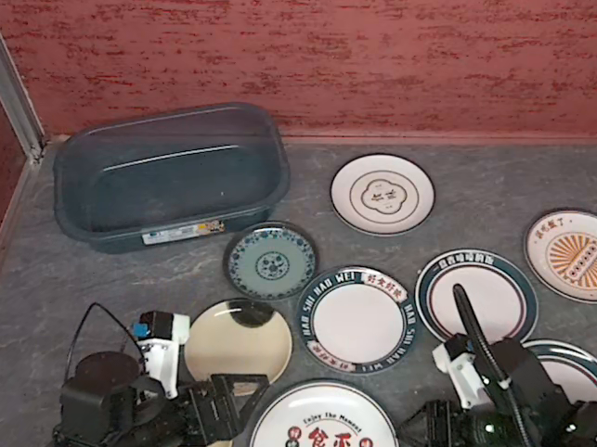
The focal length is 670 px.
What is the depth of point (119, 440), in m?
0.62
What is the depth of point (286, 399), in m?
0.90
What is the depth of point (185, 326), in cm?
74.5
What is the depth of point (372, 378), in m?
0.95
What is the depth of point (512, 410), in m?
0.68
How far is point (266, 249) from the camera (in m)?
1.09
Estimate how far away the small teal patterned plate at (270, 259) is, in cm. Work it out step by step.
Endpoints: (239, 290), (302, 228)
Real size ≈ 14.5 cm
Apparent size = √((302 - 239)² + (290 - 228)²) = 88 px
Depth = focal length × real size / apparent size = 670 × 14.5 / 88 = 110.4 cm
